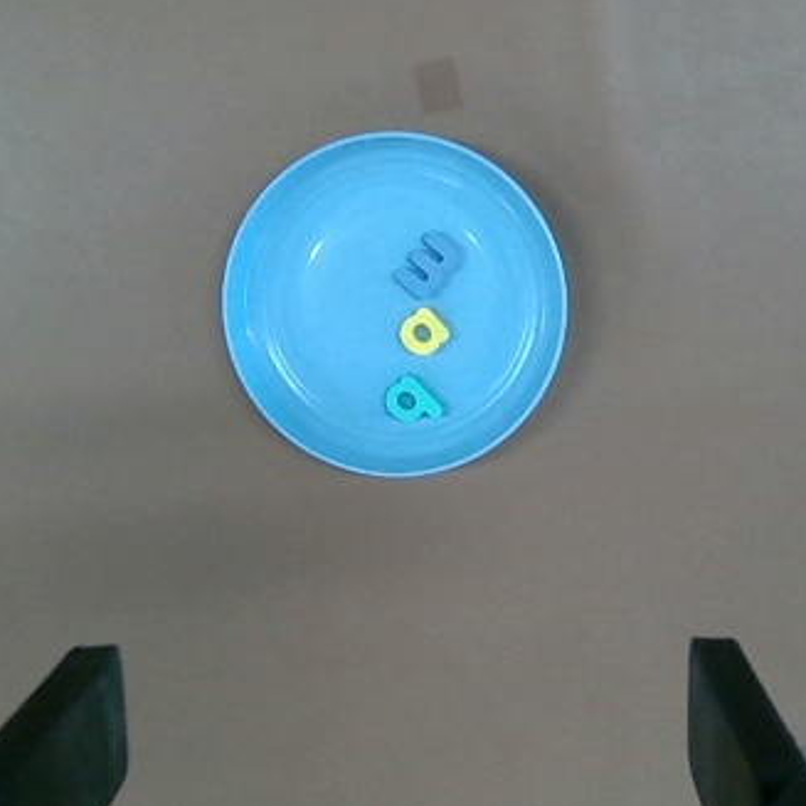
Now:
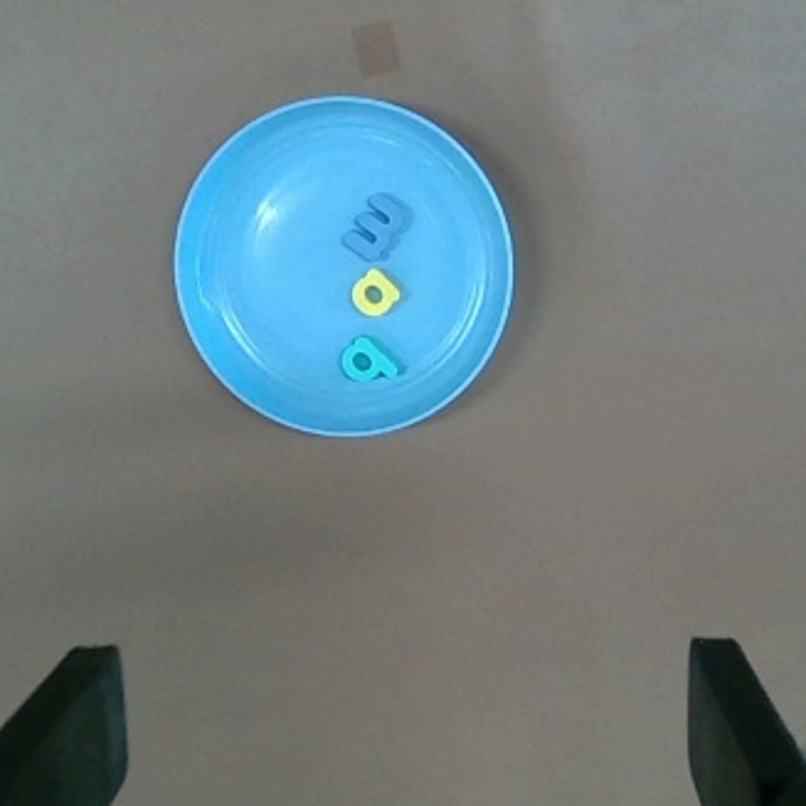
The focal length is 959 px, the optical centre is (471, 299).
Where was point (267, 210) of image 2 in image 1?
[318, 242]
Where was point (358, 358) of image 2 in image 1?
[402, 397]
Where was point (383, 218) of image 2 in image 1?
[436, 256]
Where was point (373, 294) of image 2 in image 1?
[422, 333]
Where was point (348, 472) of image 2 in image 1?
[385, 511]
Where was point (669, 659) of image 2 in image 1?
hidden
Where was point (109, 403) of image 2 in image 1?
[145, 429]
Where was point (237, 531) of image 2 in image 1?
[268, 566]
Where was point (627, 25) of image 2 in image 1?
[691, 76]
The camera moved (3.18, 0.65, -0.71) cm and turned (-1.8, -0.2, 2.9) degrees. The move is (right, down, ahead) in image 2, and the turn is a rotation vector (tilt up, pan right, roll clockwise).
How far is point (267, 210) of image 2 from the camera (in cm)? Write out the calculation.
In image 1: (318, 242)
Lens distortion: small
Without the rotation = (318, 242) rotated by (1.8, 0.2, -2.9) degrees = (318, 220)
Disparity in x = 318 - 267 = 51 px
Pixels from centre = 318 - 471 = -153 px
Depth = (focal length * move right - pixels from centre * move ahead) / disparity = (959 * 3.18 - (-153) * (-0.71)) / 51 = (3049.62 - 108.63) / 51 = 2940.99 / 51 = 57.7 cm
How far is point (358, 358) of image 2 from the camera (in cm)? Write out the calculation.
In image 1: (402, 397)
Lens distortion: small
Without the rotation = (402, 397) rotated by (1.8, 0.2, -2.9) degrees = (410, 370)
Disparity in x = 410 - 358 = 52 px
Pixels from centre = 410 - 471 = -61 px
Depth = (focal length * move right - pixels from centre * move ahead) / disparity = (959 * 3.18 - (-61) * (-0.71)) / 52 = (3049.62 - 43.31) / 52 = 3006.31 / 52 = 57.8 cm
